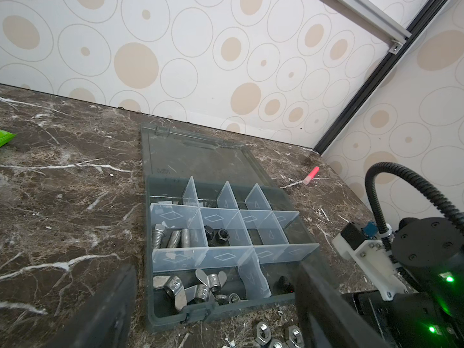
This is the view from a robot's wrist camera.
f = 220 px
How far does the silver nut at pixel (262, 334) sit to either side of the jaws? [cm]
right: 6.6 cm
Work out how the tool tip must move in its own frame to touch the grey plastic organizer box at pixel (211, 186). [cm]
left: 0.2 cm / down: 14.2 cm / forward: 27.7 cm
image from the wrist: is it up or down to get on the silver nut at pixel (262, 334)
down
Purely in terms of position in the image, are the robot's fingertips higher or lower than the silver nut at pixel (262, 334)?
higher
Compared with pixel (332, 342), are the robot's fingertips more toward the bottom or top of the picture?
top
